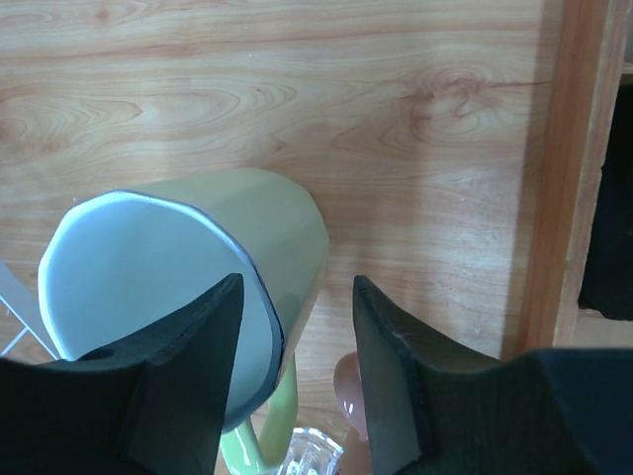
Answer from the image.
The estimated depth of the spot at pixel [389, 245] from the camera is 8 inches.
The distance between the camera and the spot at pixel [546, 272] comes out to 7 inches.
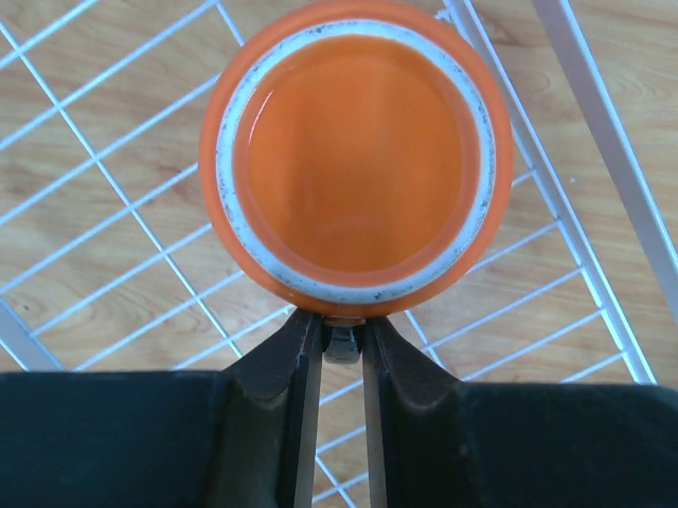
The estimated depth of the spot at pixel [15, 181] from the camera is 9 inches.
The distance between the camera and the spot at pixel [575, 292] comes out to 10 inches.
